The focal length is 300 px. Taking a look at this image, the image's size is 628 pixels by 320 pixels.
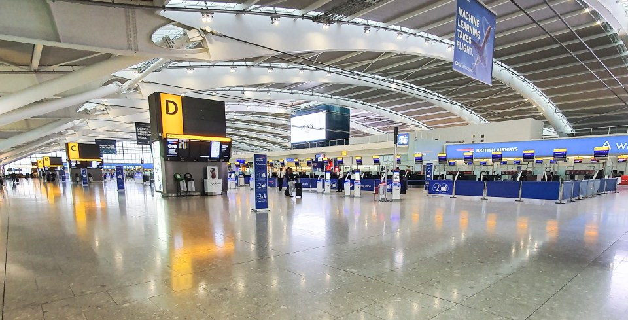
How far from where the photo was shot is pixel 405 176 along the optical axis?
22.6 meters

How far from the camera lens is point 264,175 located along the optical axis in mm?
9117

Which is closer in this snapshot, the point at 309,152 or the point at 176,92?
the point at 176,92

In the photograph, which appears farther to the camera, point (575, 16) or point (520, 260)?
point (575, 16)

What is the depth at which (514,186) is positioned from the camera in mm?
12312

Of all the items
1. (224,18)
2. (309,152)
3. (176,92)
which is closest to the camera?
(224,18)

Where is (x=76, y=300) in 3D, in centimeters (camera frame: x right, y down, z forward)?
(-232, 137, 296)

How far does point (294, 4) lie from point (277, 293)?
11.9 metres

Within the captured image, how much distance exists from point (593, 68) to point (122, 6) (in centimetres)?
2789

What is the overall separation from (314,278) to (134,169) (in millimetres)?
60464

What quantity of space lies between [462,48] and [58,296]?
7.43m

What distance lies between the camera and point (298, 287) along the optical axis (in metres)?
3.25

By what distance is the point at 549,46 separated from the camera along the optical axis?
17828 millimetres

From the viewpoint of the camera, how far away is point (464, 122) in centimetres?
4288

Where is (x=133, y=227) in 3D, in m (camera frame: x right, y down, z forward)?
(-3.97, 1.48, 6.64)

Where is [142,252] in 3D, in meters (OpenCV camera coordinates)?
(-2.61, 1.41, 4.61)

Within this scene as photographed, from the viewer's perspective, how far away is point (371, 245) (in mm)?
5090

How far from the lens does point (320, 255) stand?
4.47 metres

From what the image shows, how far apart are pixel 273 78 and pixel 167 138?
30.0 feet

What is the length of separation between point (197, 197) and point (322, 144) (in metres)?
22.3

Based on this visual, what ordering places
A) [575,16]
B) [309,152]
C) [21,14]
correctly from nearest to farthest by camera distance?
1. [21,14]
2. [575,16]
3. [309,152]

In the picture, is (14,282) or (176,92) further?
(176,92)

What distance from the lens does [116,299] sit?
298 centimetres
